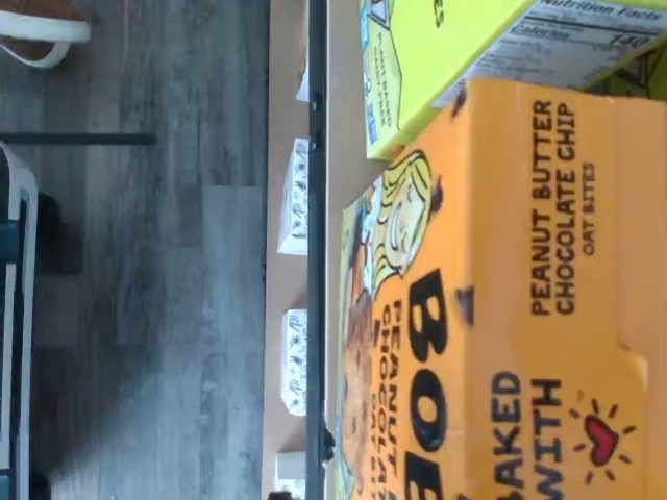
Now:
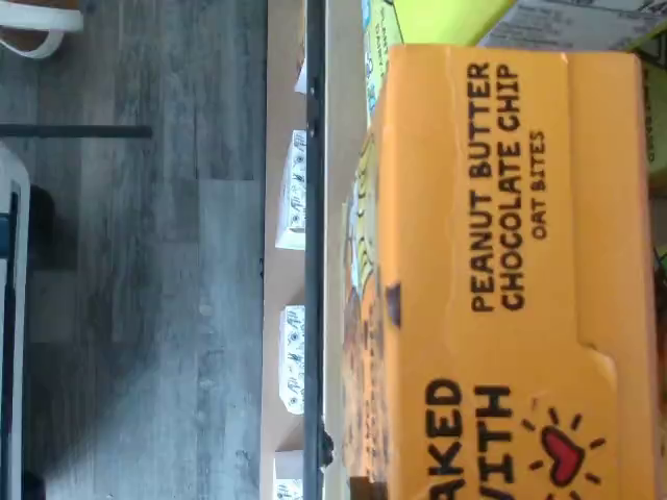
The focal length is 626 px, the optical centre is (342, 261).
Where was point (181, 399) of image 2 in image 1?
[185, 401]
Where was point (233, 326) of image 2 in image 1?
[236, 330]
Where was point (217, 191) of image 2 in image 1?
[219, 197]
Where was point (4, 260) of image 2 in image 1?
[13, 265]
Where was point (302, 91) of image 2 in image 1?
[304, 100]
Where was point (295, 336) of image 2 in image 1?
[297, 340]
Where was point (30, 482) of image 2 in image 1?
[37, 482]
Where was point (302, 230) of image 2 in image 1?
[304, 236]
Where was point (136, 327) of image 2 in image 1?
[140, 331]
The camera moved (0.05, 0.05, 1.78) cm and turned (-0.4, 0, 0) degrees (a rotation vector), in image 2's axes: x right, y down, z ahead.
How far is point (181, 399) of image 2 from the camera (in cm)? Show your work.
Match in image 1: (185, 401)
Lens distortion: small
With the camera's turn undone = (185, 401) rotated by (0.4, 0, 0) degrees = (185, 396)
Shift in x = 185 - 181 = 4 px, too small to triangulate
Estimated depth ~ 93.2 cm
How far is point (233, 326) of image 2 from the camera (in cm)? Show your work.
Match in image 1: (236, 330)
Lens distortion: small
With the camera's turn undone = (236, 330) rotated by (0.4, 0, 0) degrees = (236, 326)
Shift in x = 236 - 233 = 3 px, too small to triangulate
Estimated depth ~ 95.8 cm
